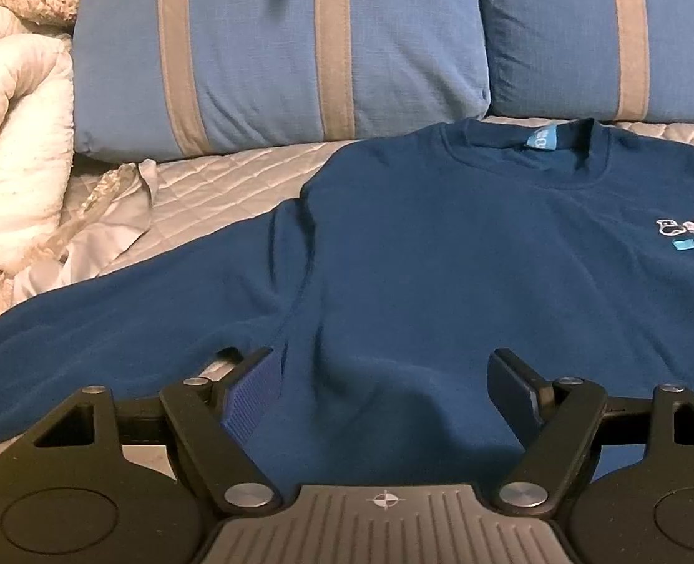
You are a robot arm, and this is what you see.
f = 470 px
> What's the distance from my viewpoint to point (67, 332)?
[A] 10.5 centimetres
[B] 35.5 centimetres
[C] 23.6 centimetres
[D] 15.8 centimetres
B
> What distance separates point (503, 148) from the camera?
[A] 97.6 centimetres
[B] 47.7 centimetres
B
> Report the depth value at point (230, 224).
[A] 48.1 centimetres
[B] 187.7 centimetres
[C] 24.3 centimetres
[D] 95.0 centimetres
A
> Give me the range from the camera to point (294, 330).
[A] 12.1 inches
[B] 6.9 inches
A
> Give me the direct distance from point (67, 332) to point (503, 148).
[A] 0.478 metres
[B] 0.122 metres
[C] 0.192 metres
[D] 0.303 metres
A
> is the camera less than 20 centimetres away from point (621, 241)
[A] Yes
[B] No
B
